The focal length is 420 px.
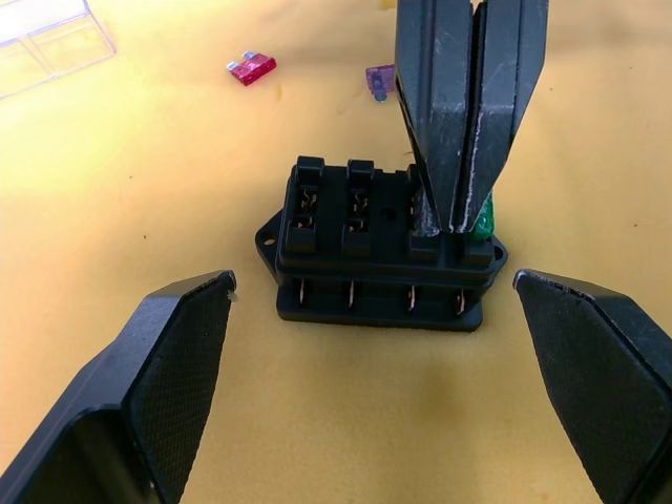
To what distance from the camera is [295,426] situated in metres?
0.11

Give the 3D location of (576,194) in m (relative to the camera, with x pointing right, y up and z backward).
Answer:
(0.082, 0.019, -0.140)

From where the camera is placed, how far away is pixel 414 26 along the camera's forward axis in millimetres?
91

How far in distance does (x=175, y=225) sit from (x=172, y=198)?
13mm

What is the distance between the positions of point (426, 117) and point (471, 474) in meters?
0.09

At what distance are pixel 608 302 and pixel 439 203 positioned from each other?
0.137 ft

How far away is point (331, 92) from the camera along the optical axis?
7.06 inches

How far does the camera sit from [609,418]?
6.7cm

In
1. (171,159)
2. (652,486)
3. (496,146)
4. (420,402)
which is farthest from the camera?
(171,159)

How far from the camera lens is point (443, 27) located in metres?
0.09

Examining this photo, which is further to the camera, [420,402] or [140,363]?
[420,402]

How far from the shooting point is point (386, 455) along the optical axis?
10.7cm

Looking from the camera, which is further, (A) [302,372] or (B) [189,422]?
(A) [302,372]

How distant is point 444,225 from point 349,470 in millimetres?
67

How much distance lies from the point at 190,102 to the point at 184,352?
0.15 m

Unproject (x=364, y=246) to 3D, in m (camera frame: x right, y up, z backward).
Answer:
(0.007, 0.001, -0.107)

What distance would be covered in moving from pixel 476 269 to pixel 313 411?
0.06 metres

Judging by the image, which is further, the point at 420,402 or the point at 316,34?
the point at 316,34

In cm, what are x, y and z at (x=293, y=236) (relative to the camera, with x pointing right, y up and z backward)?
(-1.1, 0.3, -11.1)

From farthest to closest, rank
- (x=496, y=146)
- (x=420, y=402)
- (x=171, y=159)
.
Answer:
(x=171, y=159)
(x=420, y=402)
(x=496, y=146)

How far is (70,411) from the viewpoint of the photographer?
0.06m

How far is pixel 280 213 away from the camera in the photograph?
14.4cm

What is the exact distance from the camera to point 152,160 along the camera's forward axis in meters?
0.17
